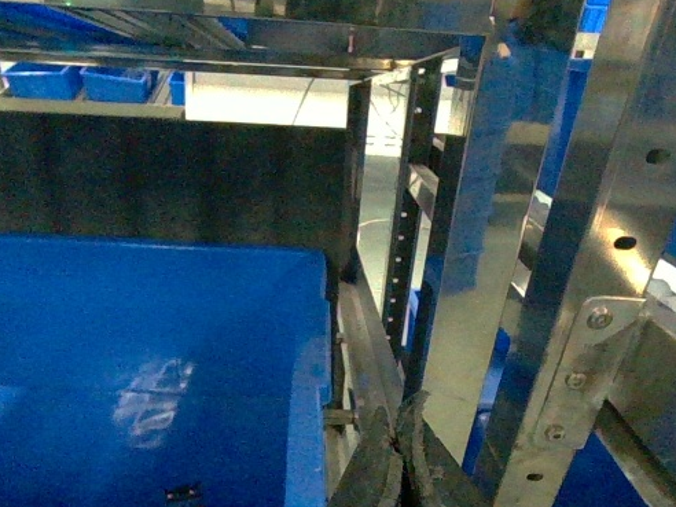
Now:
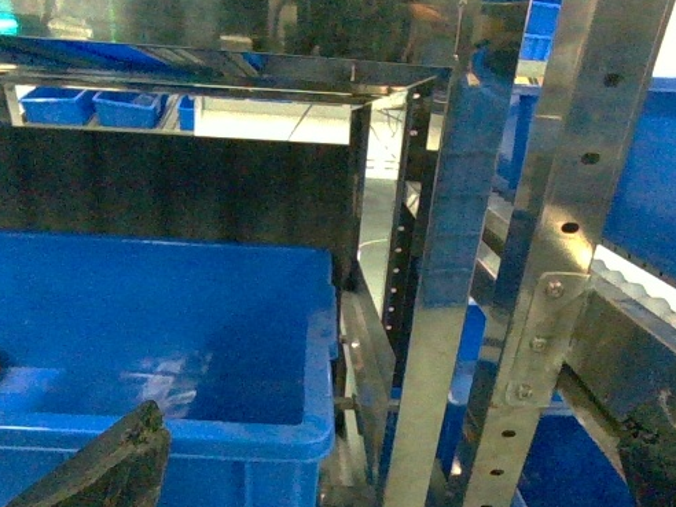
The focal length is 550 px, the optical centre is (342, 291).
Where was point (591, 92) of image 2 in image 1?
[664, 68]
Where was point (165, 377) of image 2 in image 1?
[139, 395]
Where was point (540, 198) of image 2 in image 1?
[589, 205]
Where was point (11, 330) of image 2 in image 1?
out of view
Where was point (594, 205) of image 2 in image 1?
[658, 215]
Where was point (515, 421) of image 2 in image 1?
[543, 464]
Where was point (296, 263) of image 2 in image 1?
[285, 267]
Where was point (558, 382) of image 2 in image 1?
[597, 422]
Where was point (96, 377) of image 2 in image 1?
[61, 395]
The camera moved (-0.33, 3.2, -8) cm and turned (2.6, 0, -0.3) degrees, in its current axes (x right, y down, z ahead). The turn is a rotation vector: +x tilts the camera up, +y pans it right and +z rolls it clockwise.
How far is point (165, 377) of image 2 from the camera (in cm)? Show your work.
Match in image 1: (139, 395)
Lens distortion: small
With the camera's turn undone = (139, 395) rotated by (-2.6, 0, 0.3) degrees = (136, 420)
Parallax in y = 420 - 377 = 43 px
Pixels from centre = 420 - 291 = 129 px
Depth = (focal length * move down - pixels from centre * move ahead) / parallax = (550 * 3.2 - 129 * (-8)) / 43 = (1760 - (-1032)) / 43 = 2792 / 43 = 64.9 cm
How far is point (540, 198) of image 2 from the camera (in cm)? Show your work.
Match in image 1: (589, 205)
Lens distortion: small
With the camera's turn undone = (589, 205) rotated by (-2.6, 0, 0.3) degrees = (588, 232)
Parallax in x = 588 - 540 = 48 px
Pixels from centre = 588 - 342 = 246 px
Depth = (focal length * move right - pixels from centre * move ahead) / parallax = (550 * (-0.33) - 246 * (-8)) / 48 = (-181.5 - (-1968)) / 48 = 1786.5 / 48 = 37.2 cm
